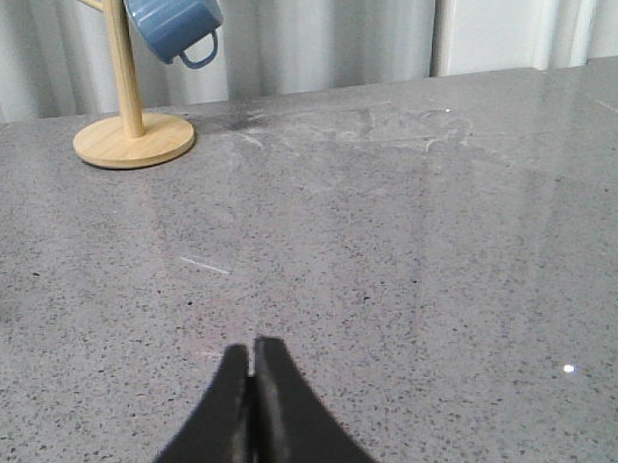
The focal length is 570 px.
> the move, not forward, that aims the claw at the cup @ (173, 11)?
Left: 0.067 m, up: 0.075 m.
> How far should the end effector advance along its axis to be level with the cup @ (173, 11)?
~0.438 m.
